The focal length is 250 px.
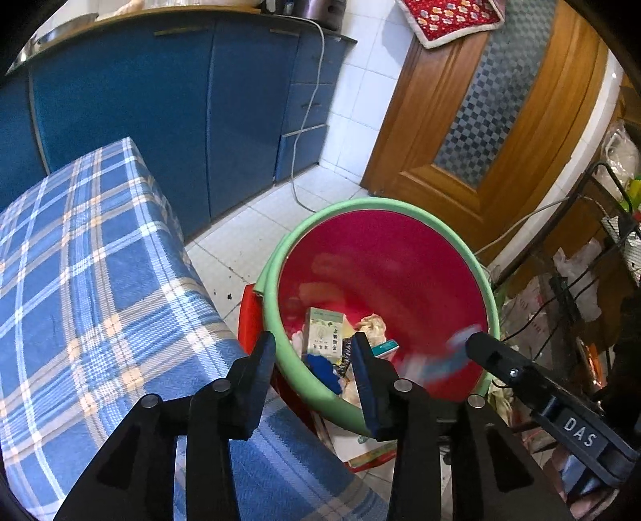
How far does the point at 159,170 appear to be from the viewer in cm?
54.0

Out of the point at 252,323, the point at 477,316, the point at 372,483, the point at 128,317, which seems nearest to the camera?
the point at 128,317

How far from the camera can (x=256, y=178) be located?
98.2cm

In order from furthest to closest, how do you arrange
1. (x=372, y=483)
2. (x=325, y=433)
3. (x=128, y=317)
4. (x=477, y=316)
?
(x=372, y=483) > (x=325, y=433) > (x=477, y=316) > (x=128, y=317)

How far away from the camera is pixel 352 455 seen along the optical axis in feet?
1.05

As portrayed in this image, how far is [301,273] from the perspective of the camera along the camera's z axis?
0.943 ft

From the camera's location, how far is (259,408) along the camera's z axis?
0.08 metres

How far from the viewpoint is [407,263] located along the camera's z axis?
0.33 m

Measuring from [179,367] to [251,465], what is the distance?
0.06 m

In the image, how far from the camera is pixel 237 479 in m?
0.08

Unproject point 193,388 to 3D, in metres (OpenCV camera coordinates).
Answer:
(-0.062, 0.059, 0.106)

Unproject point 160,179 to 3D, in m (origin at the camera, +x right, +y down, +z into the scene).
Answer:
(-0.436, -0.267, 0.565)

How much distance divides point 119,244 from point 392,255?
12.29 inches

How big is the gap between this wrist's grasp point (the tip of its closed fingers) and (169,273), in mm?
102

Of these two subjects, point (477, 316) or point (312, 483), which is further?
point (477, 316)

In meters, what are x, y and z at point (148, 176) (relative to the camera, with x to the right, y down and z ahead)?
(-0.255, -0.148, 0.294)

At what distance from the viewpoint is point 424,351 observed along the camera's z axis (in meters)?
0.34

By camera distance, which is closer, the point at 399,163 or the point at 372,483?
the point at 372,483

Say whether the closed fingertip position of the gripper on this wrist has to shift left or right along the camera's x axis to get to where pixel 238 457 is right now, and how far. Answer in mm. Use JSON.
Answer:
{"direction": "left", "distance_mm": 37}

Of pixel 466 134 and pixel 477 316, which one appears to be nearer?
pixel 477 316

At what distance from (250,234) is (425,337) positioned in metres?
0.77

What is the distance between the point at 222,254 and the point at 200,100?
536 mm

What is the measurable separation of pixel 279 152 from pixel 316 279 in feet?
2.83

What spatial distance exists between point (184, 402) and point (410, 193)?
1275mm

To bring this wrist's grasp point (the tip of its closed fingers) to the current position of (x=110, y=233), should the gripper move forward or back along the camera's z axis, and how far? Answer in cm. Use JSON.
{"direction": "forward", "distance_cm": 2.0}

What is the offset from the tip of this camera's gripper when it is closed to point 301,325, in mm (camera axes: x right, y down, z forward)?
(-21, 49, 264)

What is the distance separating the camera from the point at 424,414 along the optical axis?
6.0 centimetres
